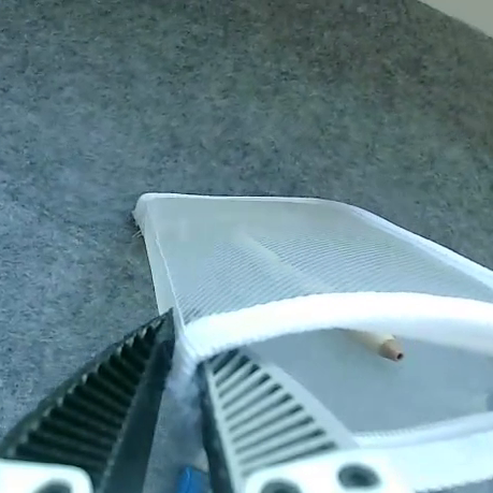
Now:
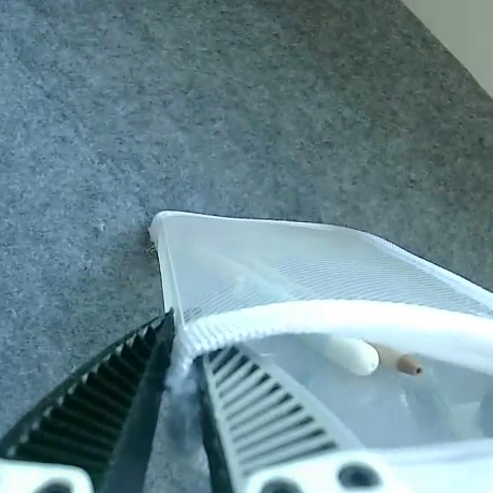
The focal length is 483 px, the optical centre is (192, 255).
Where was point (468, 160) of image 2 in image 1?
[331, 25]
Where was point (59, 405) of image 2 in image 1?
on the gripper
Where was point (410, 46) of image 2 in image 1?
out of view
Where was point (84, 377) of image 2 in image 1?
on the gripper
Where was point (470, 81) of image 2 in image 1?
out of view
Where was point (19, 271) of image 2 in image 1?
out of view
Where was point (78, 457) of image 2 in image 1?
on the gripper
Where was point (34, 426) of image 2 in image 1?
on the gripper
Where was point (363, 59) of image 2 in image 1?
out of view
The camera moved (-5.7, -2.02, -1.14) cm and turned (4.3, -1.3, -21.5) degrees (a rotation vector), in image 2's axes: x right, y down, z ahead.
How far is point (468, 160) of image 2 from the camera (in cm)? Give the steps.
Same point in image 1: (331, 25)
Lens distortion: small
With the camera's turn undone = (331, 25) rotated by (-4.3, 1.3, 21.5) degrees = (406, 132)
Shift in x = 406 - 468 = -62 px
Pixels from centre = 406 - 192 = 214 px
Depth = (focal length × move right - pixels from centre × move ahead) / shift = (483 × (-5.7) - 214 × (-1.14)) / (-62) = (-2753.1 - (-243.96)) / (-62) = -2509.14 / (-62) = 40.5 cm
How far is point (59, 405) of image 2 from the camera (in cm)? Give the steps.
Same point in image 1: it moves with the camera, so can't triangulate
Estimated depth ≈ 9.3 cm
